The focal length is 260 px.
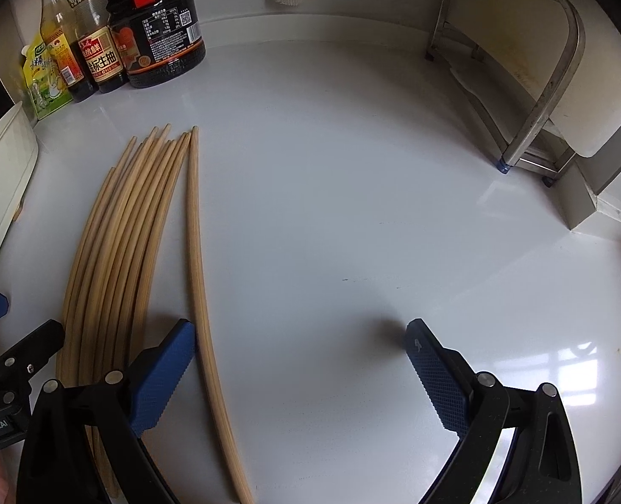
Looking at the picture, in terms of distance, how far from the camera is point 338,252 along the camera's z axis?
131 millimetres

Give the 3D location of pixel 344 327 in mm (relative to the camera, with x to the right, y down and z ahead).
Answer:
(16, 35, 116)

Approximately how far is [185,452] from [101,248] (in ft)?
0.390

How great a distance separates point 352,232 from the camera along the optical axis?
13.6 cm

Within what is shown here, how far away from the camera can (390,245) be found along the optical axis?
0.134m

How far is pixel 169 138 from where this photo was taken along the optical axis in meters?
0.167

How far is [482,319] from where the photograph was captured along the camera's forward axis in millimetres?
117

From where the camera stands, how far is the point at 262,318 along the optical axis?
0.381 ft

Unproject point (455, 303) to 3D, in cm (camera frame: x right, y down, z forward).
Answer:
(7.7, 2.7, 12.1)

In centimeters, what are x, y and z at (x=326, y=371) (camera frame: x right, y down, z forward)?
(0.7, 5.3, 10.7)

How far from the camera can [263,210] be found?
5.51 inches

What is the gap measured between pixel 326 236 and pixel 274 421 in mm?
94

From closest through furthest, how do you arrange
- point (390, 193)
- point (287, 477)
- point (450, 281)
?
point (287, 477) → point (450, 281) → point (390, 193)

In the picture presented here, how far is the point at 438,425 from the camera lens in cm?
9.5

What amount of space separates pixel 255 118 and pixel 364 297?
0.149 meters

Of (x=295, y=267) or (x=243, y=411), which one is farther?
(x=295, y=267)

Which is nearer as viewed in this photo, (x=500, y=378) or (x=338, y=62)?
(x=500, y=378)

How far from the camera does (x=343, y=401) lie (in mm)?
101

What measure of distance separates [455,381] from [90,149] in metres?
0.309

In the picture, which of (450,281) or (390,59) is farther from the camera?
(390,59)

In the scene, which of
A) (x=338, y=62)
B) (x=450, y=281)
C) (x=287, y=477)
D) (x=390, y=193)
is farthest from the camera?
(x=338, y=62)

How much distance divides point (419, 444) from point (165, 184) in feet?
0.669

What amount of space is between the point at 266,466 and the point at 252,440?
0.049 feet
